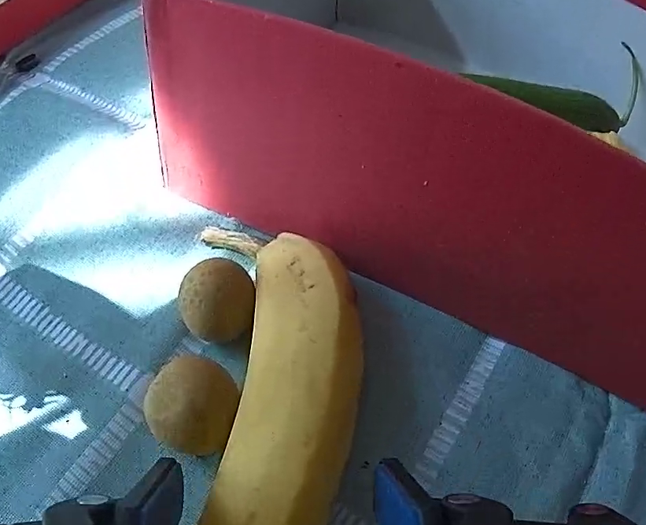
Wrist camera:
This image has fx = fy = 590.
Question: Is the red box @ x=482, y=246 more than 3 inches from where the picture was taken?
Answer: Yes

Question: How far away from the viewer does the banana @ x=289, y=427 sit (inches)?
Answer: About 6.2 inches

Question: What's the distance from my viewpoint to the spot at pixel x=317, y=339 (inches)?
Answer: About 6.9 inches

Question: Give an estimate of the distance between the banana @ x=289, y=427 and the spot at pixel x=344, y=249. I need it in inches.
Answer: About 3.2 inches

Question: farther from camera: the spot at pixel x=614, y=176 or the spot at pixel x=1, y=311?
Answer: The spot at pixel x=1, y=311

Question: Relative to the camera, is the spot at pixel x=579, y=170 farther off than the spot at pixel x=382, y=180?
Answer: No

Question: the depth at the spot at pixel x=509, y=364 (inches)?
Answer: About 8.2 inches

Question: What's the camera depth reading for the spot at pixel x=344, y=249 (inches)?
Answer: About 8.7 inches

